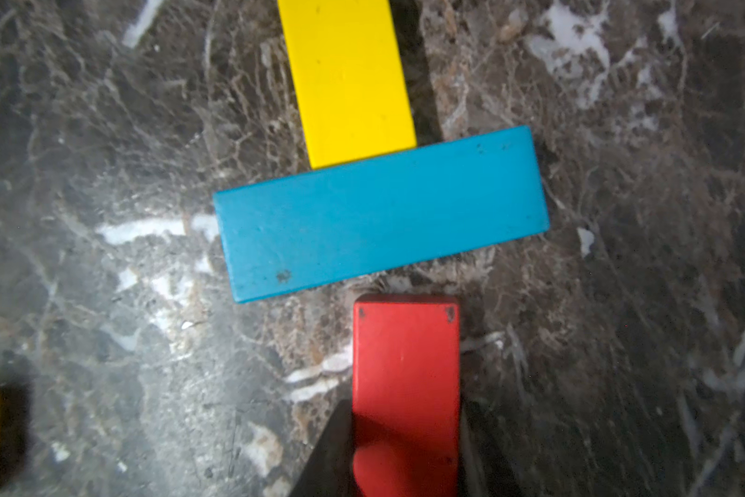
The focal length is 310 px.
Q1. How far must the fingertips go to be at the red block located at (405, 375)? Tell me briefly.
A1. From the fingertips, the distance to the red block located at (405, 375) comes to 19 millimeters.

